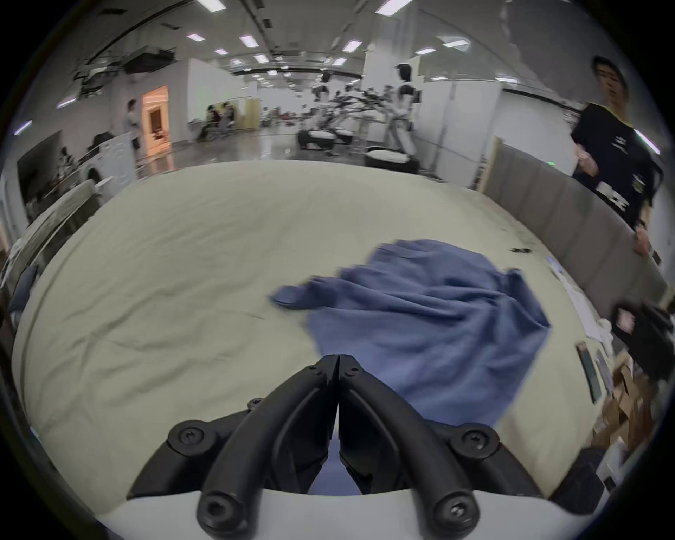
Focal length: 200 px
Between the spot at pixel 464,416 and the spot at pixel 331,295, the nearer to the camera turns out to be the spot at pixel 464,416.
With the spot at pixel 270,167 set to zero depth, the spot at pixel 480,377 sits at -52.3 cm.
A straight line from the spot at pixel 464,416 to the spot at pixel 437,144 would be 373.0 cm long.
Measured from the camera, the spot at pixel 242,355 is 17.7 cm away.
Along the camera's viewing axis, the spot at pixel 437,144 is 265.0 cm out.
